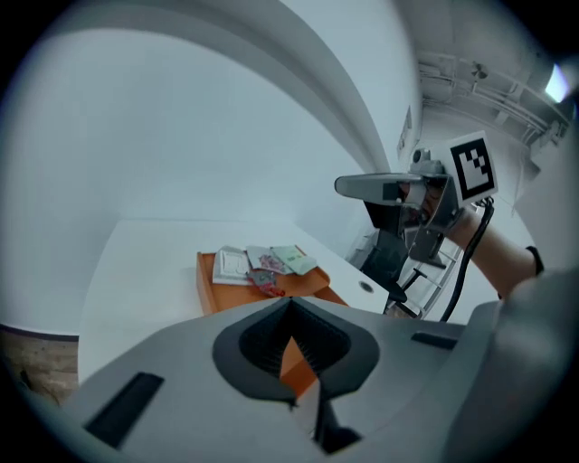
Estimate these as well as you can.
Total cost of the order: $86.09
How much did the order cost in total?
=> The order cost $86.09 in total.
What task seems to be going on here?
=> Someone seems to be using hand-held grippers to handle the small flat items in or around the box.
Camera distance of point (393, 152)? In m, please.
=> 1.018 meters
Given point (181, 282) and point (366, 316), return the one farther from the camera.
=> point (181, 282)
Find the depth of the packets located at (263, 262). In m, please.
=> 0.254 meters
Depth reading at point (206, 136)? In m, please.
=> 0.343 meters
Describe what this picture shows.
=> A wide-angle view from a gripper shows a white table holding an open container with several flat items in it, while a person's hand holds another gripper with a black-and-white marker on the right.
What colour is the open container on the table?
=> The open container is orange.
